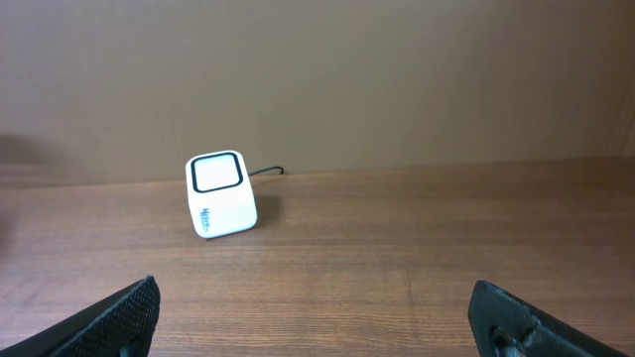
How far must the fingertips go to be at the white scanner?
about 37.6 cm
